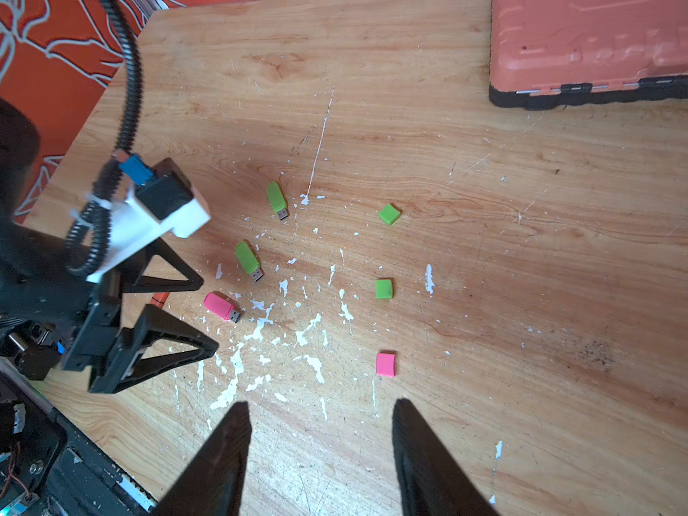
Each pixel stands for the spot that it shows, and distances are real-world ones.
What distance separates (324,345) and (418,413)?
8.69 inches

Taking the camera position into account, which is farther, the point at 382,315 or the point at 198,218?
the point at 382,315

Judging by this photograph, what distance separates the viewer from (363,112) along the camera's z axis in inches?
15.20

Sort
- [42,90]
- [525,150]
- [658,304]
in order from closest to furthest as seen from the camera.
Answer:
[658,304], [525,150], [42,90]

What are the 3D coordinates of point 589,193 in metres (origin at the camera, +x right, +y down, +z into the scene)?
(0.230, -0.057, 0.290)

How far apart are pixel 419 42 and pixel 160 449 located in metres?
0.57

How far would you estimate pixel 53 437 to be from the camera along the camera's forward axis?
33.3 centimetres

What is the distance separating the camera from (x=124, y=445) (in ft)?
1.04

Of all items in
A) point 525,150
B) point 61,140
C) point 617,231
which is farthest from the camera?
point 61,140

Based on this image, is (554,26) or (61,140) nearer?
(554,26)

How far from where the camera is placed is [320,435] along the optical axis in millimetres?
277

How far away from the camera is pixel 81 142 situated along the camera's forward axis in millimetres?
535

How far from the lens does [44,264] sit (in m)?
0.18

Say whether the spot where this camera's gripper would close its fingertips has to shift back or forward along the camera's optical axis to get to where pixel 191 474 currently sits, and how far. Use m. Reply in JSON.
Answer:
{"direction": "back", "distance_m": 0.031}

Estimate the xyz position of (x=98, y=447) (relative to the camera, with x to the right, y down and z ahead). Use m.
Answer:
(-0.295, 0.212, 0.328)

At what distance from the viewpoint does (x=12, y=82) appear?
482mm

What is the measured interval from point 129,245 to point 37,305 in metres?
0.07

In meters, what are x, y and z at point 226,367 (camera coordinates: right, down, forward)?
(-0.134, 0.115, 0.319)

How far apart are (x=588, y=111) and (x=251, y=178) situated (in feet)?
1.29

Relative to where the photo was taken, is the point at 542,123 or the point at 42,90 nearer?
the point at 542,123

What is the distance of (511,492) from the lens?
23.5 centimetres

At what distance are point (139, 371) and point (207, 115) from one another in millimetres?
395

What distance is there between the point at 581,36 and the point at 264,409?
0.45 m

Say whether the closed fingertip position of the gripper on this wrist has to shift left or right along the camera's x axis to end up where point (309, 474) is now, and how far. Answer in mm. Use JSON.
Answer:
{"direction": "left", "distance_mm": 26}

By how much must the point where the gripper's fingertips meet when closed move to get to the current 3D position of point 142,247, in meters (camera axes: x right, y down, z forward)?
(-0.152, -0.056, 0.120)

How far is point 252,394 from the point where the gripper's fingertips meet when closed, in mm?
243

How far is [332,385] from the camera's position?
0.29 metres
